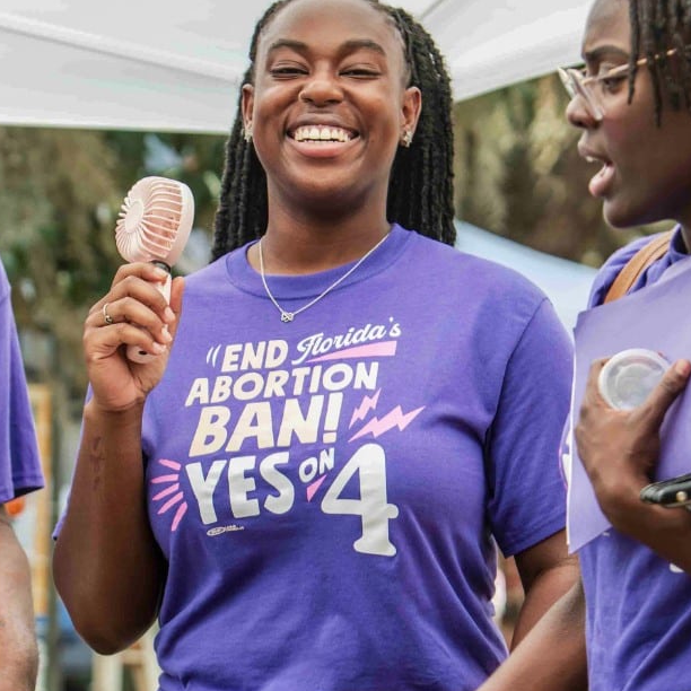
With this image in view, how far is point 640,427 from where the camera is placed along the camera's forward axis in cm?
215

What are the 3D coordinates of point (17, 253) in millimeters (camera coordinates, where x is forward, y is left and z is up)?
(8917, 1577, 443)

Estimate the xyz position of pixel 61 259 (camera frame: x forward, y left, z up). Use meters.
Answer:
(9.00, 1.38, 0.42)

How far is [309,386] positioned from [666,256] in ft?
2.31

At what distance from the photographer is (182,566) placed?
294 centimetres

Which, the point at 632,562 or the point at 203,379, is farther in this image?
the point at 203,379

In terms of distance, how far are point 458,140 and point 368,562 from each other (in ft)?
25.6

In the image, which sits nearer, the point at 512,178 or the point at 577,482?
the point at 577,482

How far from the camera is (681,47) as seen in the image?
226 centimetres

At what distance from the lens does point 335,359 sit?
2.94m

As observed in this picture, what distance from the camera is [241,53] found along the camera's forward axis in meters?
4.83

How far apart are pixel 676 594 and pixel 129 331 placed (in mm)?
913

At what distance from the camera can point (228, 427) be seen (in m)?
2.92

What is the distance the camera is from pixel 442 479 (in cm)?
282

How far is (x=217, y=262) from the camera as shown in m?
3.32

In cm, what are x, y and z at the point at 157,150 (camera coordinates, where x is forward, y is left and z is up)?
(930, 94, 97)

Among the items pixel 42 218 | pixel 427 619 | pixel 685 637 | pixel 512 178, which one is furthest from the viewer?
pixel 512 178

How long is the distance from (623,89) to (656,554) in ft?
1.87

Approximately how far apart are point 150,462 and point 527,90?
769 cm

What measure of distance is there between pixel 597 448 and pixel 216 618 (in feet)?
2.95

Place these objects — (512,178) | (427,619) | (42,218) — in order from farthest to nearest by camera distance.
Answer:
1. (512,178)
2. (42,218)
3. (427,619)

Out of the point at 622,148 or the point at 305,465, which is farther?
the point at 305,465

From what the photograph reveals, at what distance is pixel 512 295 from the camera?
302 cm
